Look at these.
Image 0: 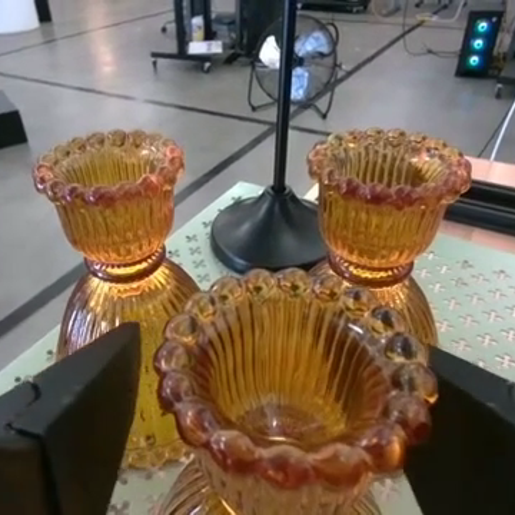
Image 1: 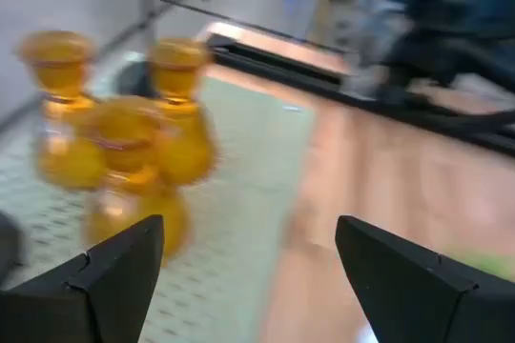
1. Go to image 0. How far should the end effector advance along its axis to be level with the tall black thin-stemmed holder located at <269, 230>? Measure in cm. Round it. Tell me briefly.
Roughly 12 cm.
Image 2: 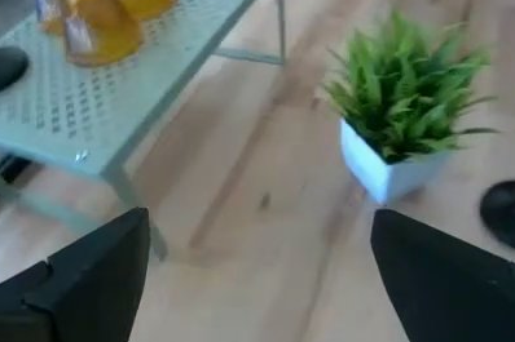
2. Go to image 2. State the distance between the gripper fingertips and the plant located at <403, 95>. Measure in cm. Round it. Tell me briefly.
About 22 cm straight-line.
